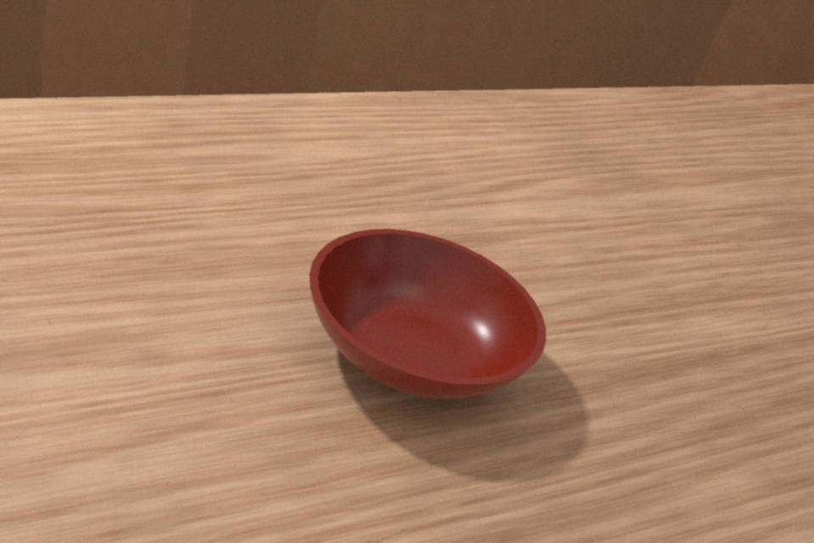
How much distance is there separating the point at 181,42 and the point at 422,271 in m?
0.32

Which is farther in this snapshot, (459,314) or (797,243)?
(797,243)

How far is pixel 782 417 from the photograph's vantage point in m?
0.51

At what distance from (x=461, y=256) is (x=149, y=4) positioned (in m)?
0.32

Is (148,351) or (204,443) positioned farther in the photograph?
(148,351)

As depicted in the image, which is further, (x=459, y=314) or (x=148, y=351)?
(x=459, y=314)

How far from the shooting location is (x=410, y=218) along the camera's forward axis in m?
0.55

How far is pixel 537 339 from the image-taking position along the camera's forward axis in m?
0.46

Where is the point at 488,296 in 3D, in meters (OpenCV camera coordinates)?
(0.030, 0.009, 0.488)

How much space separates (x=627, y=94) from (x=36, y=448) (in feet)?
1.37

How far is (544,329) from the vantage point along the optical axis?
1.526ft

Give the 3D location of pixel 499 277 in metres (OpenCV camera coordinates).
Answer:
(0.034, 0.002, 0.487)

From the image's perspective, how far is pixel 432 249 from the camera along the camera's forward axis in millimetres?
492

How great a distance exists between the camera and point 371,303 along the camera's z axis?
0.48 meters

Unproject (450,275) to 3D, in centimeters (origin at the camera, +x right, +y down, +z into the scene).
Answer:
(1.6, 0.1, 49.3)

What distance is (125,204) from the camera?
497 millimetres

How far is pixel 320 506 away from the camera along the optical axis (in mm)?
399

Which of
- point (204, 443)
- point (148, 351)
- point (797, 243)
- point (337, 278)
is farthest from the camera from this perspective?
point (797, 243)

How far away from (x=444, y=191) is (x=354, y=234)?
100 mm

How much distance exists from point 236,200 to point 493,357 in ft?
0.40

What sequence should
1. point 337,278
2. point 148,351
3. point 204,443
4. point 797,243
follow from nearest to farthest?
1. point 204,443
2. point 148,351
3. point 337,278
4. point 797,243

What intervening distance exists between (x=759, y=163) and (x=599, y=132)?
8.9 centimetres

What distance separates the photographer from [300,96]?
1.979 feet
